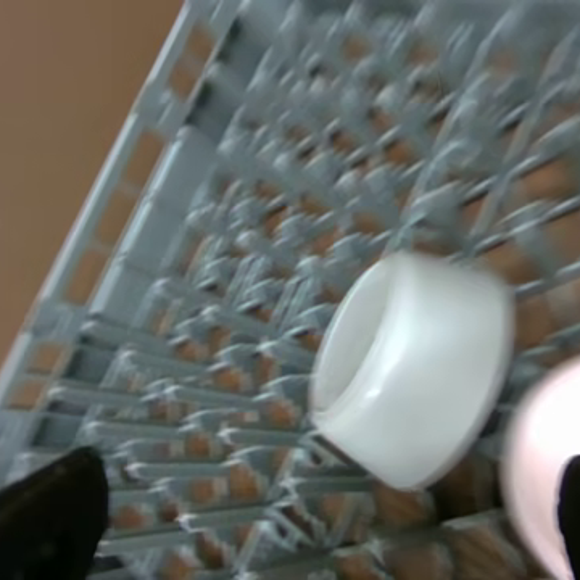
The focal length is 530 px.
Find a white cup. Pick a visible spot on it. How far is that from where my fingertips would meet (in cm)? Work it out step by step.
Where the fingertips would meet: at (329, 476), depth ≈ 9.5 cm
White cup: at (418, 340), depth ≈ 22.5 cm
Ahead = object depth - fingertip depth = 22.5 - 9.5 = 13.0 cm
Right of the fingertips ≈ 3.7 cm
Down from the fingertips ≈ -1.2 cm
Distance = sqrt(ahead^2 + right^2 + down^2) = sqrt(13.0^2 + 3.7^2 + (-1.2)^2) = 13.6 cm
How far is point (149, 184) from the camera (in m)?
0.43
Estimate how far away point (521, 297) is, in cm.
30.6
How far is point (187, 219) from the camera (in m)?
0.46
